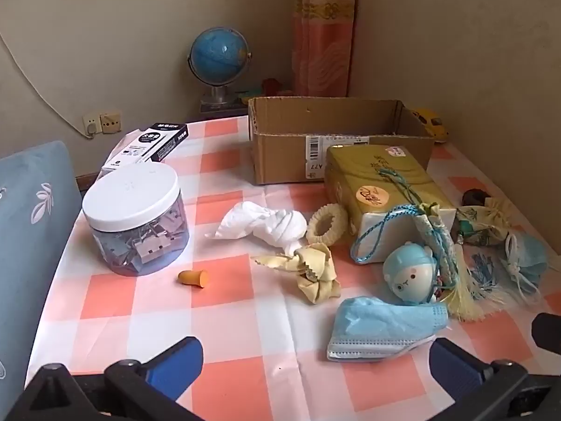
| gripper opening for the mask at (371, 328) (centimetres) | 3.9 |
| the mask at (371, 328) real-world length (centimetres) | 8.0 |
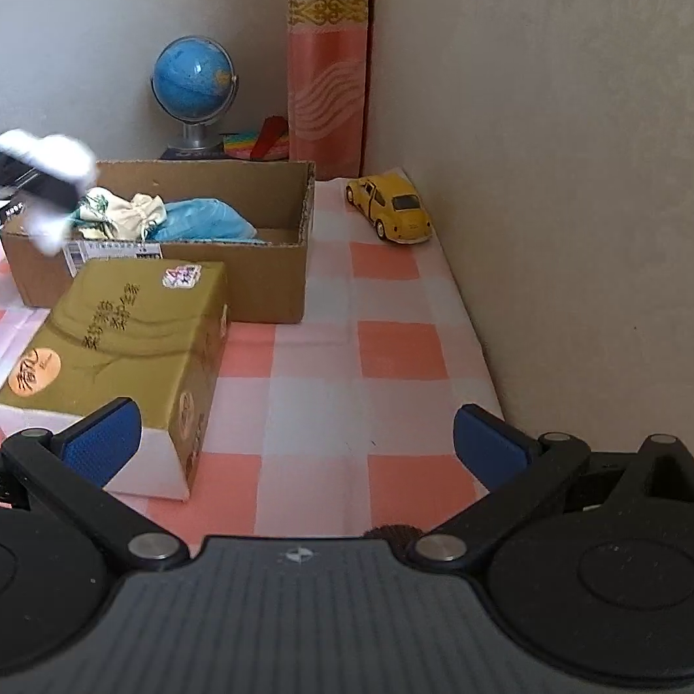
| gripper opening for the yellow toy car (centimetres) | 5.1 |
